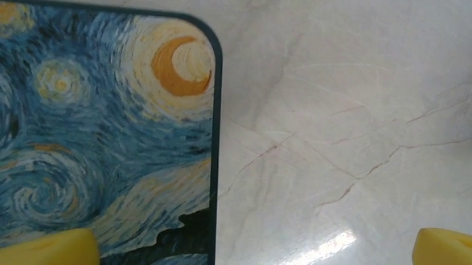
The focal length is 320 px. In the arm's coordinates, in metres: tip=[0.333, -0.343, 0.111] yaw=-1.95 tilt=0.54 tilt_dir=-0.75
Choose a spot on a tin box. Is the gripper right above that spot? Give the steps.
Tin box: pixel (104, 149)
Spot straight below the gripper: (220, 194)
Gap right in the image ≈ -0.045 m
Gap up in the image ≈ 0.028 m
Image right, in the arm's axes = (cos(yaw), sin(yaw)) = (cos(-1.95), sin(-1.95)) = (-0.370, -0.929)
Image up, in the arm's axes = (-sin(yaw), cos(yaw)) = (0.929, -0.370)
Move = gap right × image right + gap up × image up = -0.045 × (-0.370, -0.929) + 0.028 × (0.929, -0.370) = (0.043, 0.031) m
New position = tip + move = (0.333, -0.343) + (0.043, 0.031) = (0.376, -0.312) m
Distance to move = √(0.043² + 0.031²) = 0.053 m
Lined up (within 0.02 m)? 0.053 ≥ 0.02, so no
